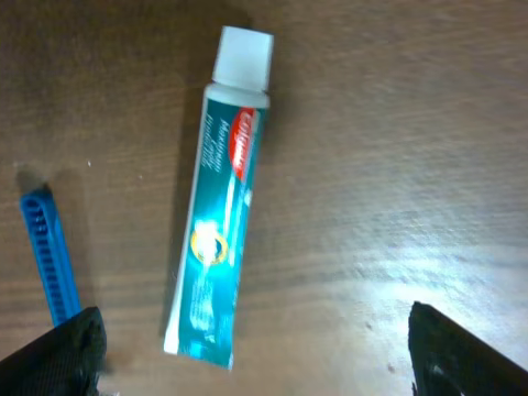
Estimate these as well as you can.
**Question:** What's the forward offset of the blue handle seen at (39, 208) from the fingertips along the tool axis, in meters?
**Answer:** 0.059

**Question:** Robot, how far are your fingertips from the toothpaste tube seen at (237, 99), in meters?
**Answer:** 0.070

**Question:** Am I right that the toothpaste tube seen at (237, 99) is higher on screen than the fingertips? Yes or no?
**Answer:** yes

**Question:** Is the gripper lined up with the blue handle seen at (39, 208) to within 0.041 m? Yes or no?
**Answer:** no

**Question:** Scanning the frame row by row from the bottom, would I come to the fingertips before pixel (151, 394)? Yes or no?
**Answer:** no

